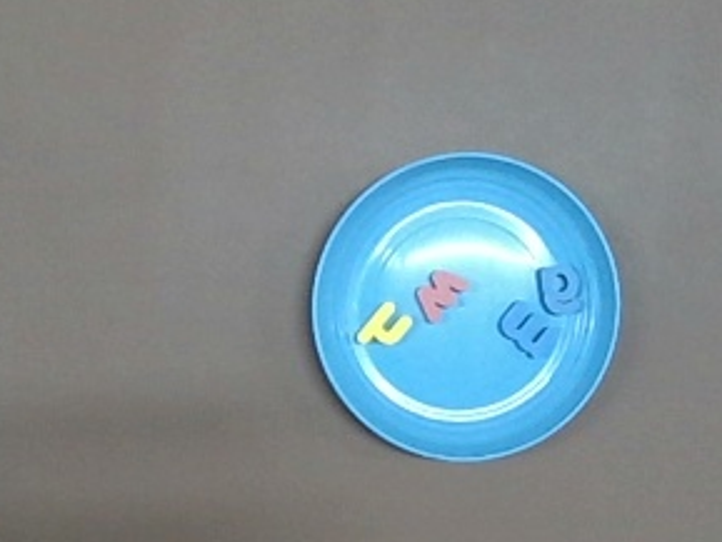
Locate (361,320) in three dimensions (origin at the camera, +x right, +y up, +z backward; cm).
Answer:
(0.0, -3.3, -63.5)

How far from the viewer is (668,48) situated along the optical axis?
65.2cm

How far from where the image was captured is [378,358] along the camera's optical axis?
635 mm

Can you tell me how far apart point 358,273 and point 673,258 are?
0.210m

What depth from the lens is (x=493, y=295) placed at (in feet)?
2.098

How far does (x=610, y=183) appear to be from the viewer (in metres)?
0.649

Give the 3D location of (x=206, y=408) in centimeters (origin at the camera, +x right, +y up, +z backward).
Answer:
(-10.3, -9.2, -63.5)

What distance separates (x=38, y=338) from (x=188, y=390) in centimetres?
10.5

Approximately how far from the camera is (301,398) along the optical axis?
638 mm

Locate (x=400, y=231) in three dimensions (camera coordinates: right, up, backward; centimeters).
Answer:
(2.6, 2.5, -63.6)

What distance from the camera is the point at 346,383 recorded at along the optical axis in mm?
621

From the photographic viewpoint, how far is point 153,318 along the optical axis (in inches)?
24.96

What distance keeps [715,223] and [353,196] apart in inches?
9.51

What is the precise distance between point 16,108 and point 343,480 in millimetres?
325

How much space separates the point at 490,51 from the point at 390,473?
28.6cm

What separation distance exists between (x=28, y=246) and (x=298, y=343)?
0.618ft

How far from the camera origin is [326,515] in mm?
639

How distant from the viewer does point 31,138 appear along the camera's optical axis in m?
0.631
